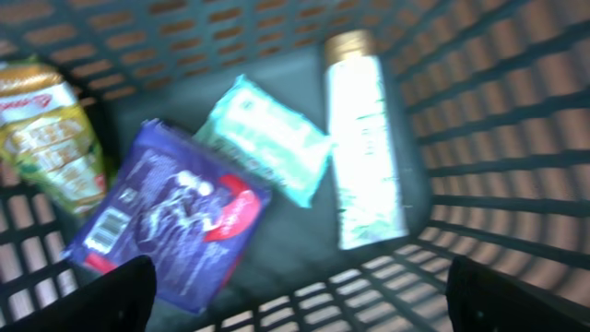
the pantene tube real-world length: 20.9 centimeters
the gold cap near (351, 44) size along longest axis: 4.6 centimeters
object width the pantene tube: 5.4 centimeters
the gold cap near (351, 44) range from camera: 29.0 centimeters
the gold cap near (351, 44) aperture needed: 2.6 centimeters
